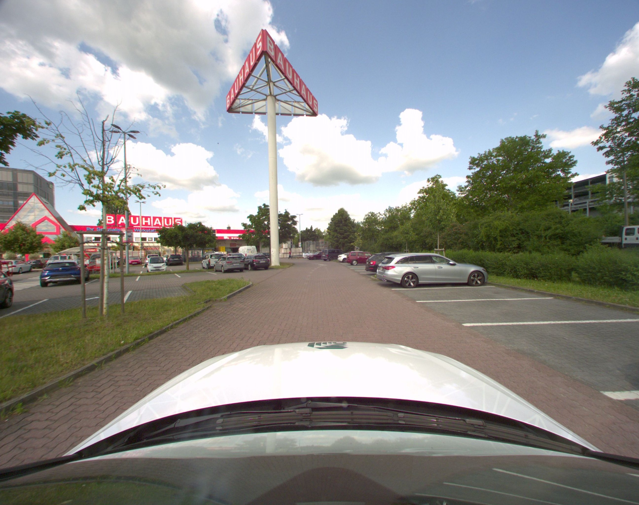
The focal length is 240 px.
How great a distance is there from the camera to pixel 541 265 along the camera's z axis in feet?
31.6

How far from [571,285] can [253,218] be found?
24595mm

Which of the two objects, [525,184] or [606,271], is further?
[525,184]

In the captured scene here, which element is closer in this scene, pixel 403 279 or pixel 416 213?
pixel 403 279

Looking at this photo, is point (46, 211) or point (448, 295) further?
point (46, 211)

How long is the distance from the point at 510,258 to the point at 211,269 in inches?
961

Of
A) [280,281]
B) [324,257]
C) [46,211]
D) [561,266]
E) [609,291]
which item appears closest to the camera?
[609,291]

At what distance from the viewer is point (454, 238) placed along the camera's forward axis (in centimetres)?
2230

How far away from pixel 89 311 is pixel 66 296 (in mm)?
6662

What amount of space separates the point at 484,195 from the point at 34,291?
119 feet

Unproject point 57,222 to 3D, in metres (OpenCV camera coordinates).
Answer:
(-56.47, -6.09, 50.65)

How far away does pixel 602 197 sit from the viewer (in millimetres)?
31127

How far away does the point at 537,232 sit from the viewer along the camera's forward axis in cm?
1428

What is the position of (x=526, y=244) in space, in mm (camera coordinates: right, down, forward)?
(12710, -428, 15024)

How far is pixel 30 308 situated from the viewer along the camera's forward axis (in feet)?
26.3

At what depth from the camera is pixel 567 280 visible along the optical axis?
364 inches

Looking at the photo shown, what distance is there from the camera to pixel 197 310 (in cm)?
614

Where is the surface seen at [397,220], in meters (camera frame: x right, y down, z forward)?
(16.11, -6.72, 52.61)

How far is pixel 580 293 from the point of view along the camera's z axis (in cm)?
737

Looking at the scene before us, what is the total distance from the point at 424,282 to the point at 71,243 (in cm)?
5908

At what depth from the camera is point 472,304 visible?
22.4ft

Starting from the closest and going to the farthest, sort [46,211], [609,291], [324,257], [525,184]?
[609,291]
[525,184]
[324,257]
[46,211]

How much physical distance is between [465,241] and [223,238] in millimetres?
63308
